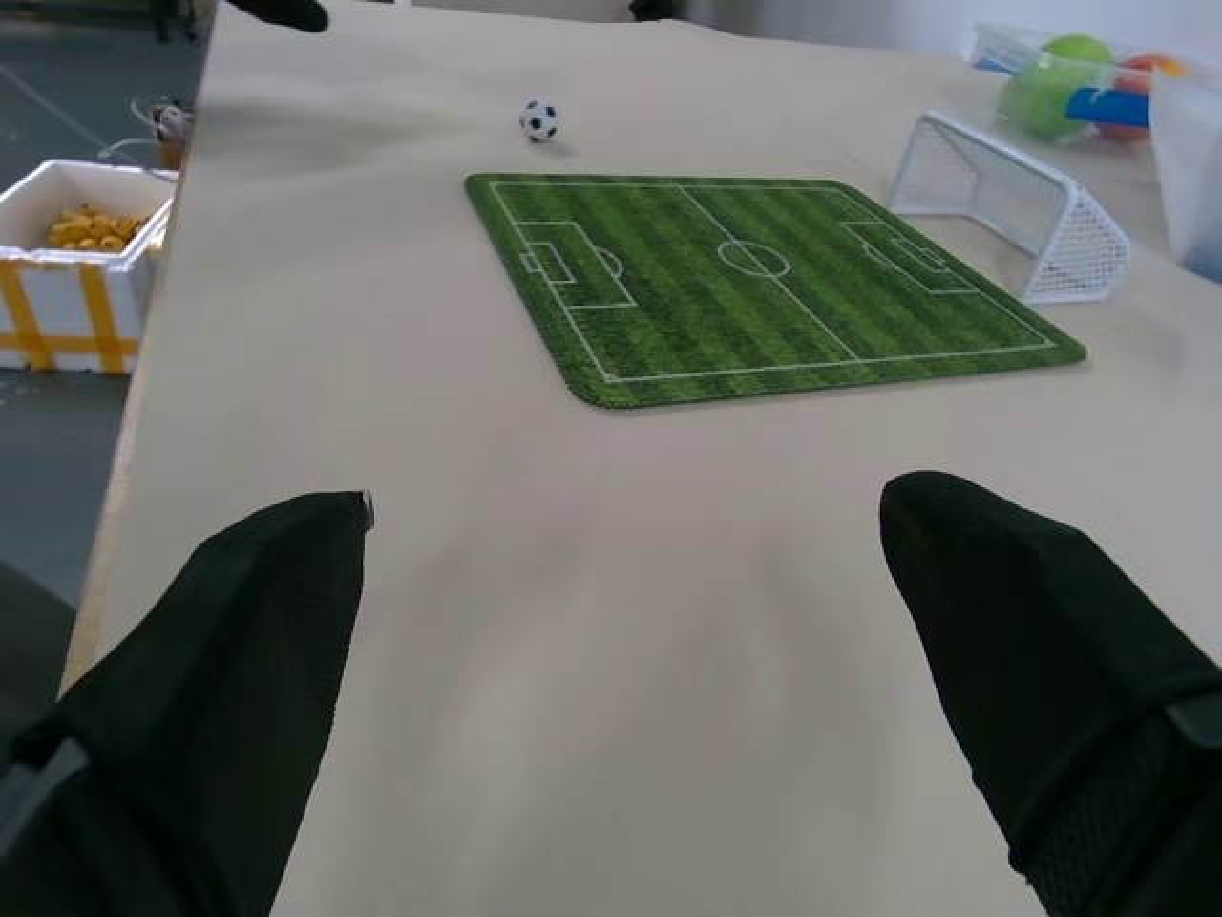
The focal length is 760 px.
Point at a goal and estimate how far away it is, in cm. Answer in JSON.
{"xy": [1011, 207], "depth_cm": 40.3}
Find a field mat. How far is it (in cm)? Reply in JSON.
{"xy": [766, 279], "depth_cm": 33.0}
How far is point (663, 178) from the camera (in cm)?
41.3
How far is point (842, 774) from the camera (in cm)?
15.1
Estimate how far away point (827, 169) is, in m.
0.468
